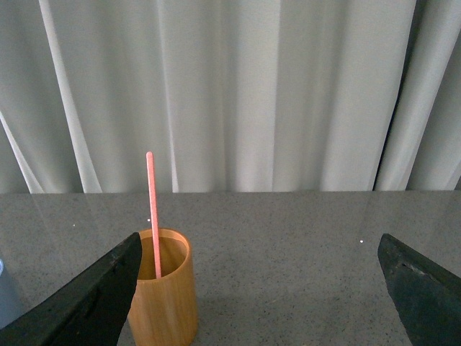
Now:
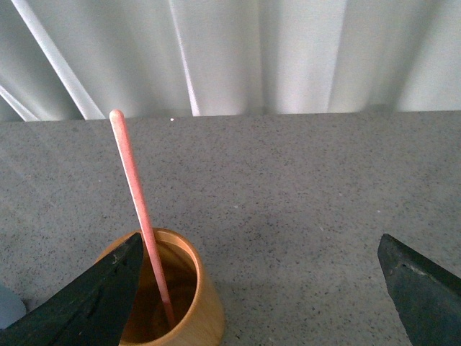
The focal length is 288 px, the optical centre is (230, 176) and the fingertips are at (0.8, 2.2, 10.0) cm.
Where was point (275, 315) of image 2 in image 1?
[236, 317]
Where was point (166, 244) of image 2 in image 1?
[164, 239]
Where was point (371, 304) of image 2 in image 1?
[305, 306]
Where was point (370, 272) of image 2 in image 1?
[304, 286]
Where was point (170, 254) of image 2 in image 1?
[163, 250]
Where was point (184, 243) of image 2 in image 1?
[178, 235]
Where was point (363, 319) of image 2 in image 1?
[300, 316]
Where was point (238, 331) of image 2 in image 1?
[208, 330]
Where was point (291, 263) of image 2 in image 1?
[248, 283]
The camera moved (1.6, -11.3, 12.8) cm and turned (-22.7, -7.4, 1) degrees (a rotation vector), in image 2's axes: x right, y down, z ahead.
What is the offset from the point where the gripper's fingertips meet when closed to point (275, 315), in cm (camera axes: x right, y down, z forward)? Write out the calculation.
Same point in image 1: (236, 317)
Lens distortion: small
Corrected for the turn = (236, 317) rotated by (22.7, 7.4, -1) degrees = (273, 193)
Disparity in y = 193 - 315 = -122 px
Pixels from centre = 193 - 176 = 17 px
Depth = (focal length * move down - pixels from centre * move ahead) / disparity = (288 * (-11.3) - 17 * 12.8) / (-122) = (-3254.4 - 217.6) / (-122) = -3472 / (-122) = 28.5 cm
Right of the camera = (x - centre x) * depth / focal length = (275 - 230) * 28.5 / 288 = 4.5 cm
Down from the camera = (y - centre y) * depth / focal length = (315 - 176) * 28.5 / 288 = 13.8 cm
Offset = (right, down, depth) - fingertips = (4.5, 13.8, 28.5) - (0.8, 2.2, 10.0) = (3.7, 11.6, 18.5) cm
Would closing now pinch that exact spot? no
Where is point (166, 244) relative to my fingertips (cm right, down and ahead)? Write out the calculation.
Same point in image 1: (164, 239)
Lens distortion: small
Corrected for the turn = (164, 239) rotated by (22.7, 7.4, -1) degrees = (203, 124)
Disparity in y = 124 - 244 = -120 px
Pixels from centre = 124 - 176 = -52 px
Depth = (focal length * move down - pixels from centre * move ahead) / disparity = (288 * (-11.3) - (-52) * 12.8) / (-120) = (-3254.4 - (-665.6)) / (-120) = -2588.8 / (-120) = 21.6 cm
Right of the camera = (x - centre x) * depth / focal length = (166 - 230) * 21.6 / 288 = -4.8 cm
Down from the camera = (y - centre y) * depth / focal length = (244 - 176) * 21.6 / 288 = 5.1 cm
Offset = (right, down, depth) - fingertips = (-4.8, 5.1, 21.6) - (0.8, 2.2, 10.0) = (-5.6, 2.9, 11.6) cm
Would closing now pinch that exact spot? no
